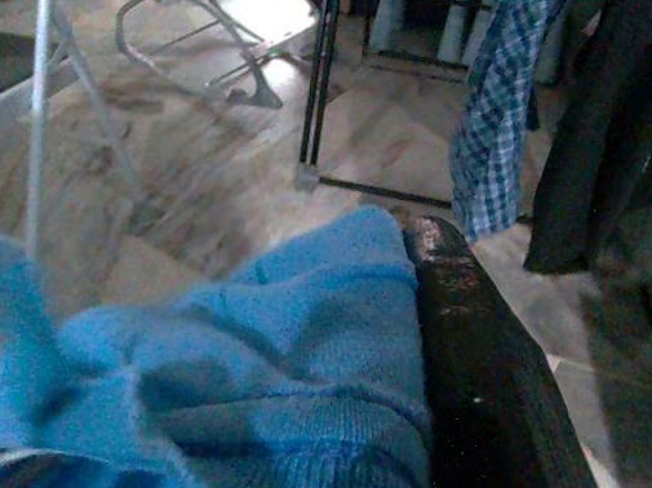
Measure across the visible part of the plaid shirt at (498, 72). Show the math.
Actual span ≈ 9.1 cm
Edges: (472, 66), (534, 82)
Apparent span = √((534 - 472)² + (82 - 66)²) = 64 px
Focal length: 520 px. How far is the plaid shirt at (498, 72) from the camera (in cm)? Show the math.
Depth = focal length · actual span / apparent span = 520 · 9.1 / 64 = 73.9 cm
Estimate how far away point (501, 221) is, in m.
0.793
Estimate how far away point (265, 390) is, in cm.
6.5
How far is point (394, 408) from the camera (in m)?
0.060
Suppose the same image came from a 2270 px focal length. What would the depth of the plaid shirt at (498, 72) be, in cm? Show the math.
Depth = focal length · actual span / apparent span = 2270 · 9.1 / 64 = 322.8 cm
